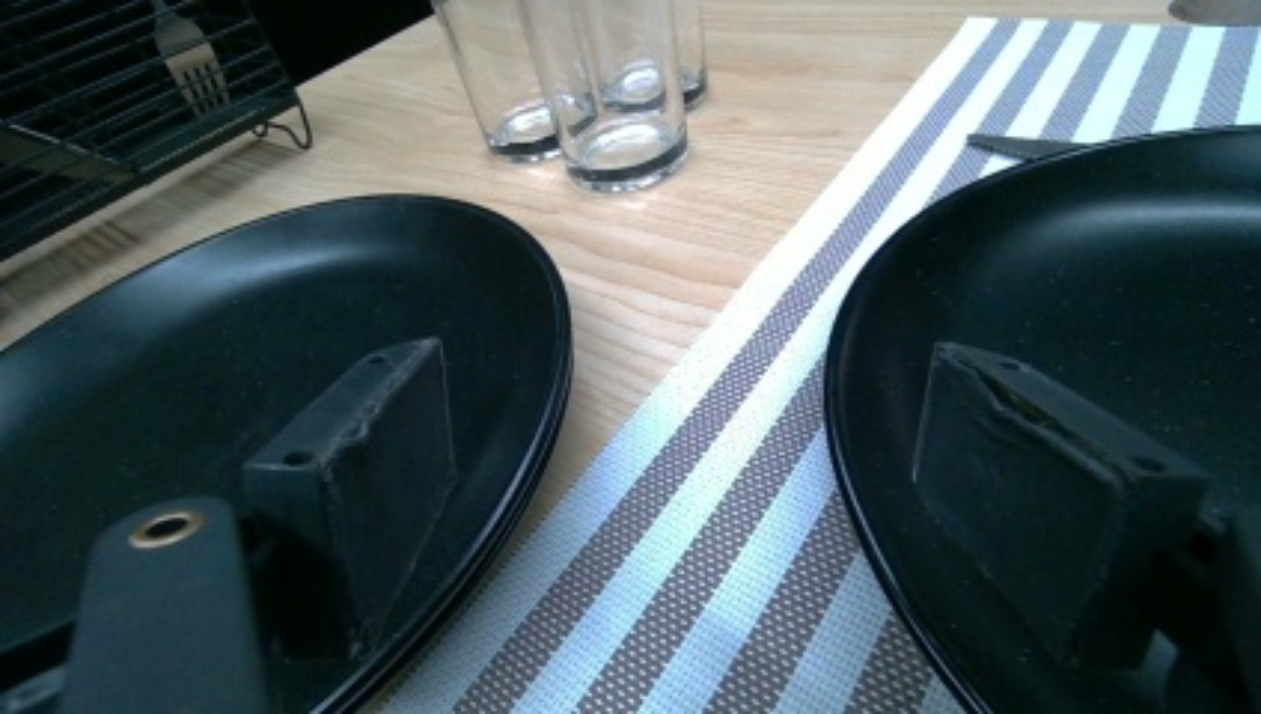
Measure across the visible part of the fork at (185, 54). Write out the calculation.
Physical size ≈ 2.6 cm
Edges: (166, 65), (208, 42)
Apparent size = √((208 - 166)² + (65 - 42)²) = 48 px
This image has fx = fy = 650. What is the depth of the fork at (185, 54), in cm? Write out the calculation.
Distance = focal length × physical size / apparent size = 650 × 2.6 / 48 = 35.2 cm
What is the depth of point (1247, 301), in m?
0.162
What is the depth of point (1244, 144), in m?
0.179
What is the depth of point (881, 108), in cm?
28.9
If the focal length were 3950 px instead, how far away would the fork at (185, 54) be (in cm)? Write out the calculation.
Distance = focal length × physical size / apparent size = 3950 × 2.6 / 48 = 214.0 cm
